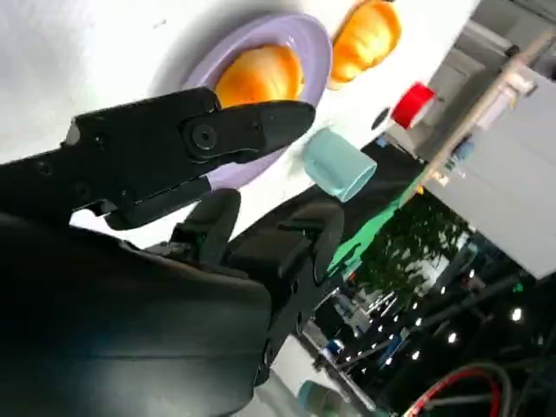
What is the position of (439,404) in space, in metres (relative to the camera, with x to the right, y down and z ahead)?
(1.844, 2.214, 3.863)

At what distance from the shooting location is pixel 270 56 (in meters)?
0.27

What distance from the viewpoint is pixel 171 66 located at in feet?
0.76

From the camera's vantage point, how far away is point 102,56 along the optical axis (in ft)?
0.63

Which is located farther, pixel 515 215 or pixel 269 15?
pixel 515 215

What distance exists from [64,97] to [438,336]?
504.7 cm

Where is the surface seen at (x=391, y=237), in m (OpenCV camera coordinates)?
(1.380, 0.315, 4.157)

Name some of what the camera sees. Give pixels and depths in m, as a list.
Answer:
- bread (258,76): 0.260 m
- plate (315,48): 0.320 m
- mug (338,164): 0.494 m

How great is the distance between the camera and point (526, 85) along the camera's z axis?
1.82 meters

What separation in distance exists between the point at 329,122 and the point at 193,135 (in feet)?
1.53

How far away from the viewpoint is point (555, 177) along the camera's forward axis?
207.8 cm

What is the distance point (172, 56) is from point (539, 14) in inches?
98.58

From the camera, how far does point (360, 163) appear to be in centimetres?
49.3

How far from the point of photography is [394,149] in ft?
3.71

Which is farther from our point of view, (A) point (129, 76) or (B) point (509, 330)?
(B) point (509, 330)

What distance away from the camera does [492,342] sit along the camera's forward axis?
157.11 inches

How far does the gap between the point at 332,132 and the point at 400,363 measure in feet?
15.75

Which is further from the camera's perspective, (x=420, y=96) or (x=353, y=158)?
(x=420, y=96)
